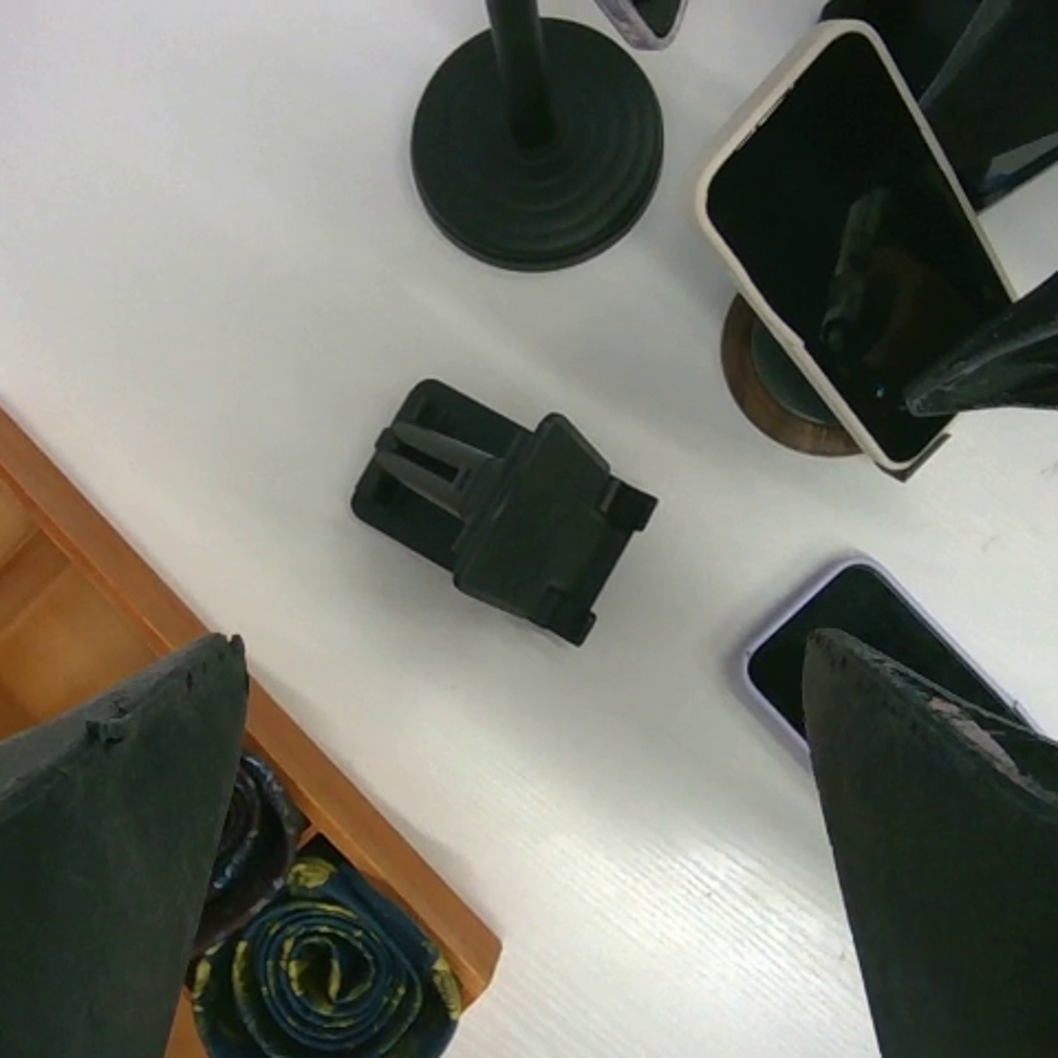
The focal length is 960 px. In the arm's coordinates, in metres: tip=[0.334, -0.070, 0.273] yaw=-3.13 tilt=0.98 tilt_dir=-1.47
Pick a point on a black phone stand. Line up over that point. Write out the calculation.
Black phone stand: pixel (541, 109)
Spot straight below the gripper: (607, 633)
Offset right in the picture ≈ -0.022 m
Offset up in the picture ≈ 0.212 m
Picture right, in the arm's axes = (cos(yaw), sin(yaw)) = (cos(-3.13), sin(-3.13)) = (-1.000, -0.012)
Picture up, in the arm's axes = (-sin(yaw), cos(yaw)) = (0.012, -1.000)
Move = offset right · picture right + offset up · picture up = -0.022 · (-1.000, -0.012) + 0.212 · (0.012, -1.000) = (0.025, -0.212) m
Target = tip + move = (0.334, -0.070) + (0.025, -0.212) = (0.359, -0.282) m
Distance to move = √(0.025² + (-0.212)²) = 0.213 m
Already lined up (within 0.02 m)? 0.213 ≥ 0.02, so no
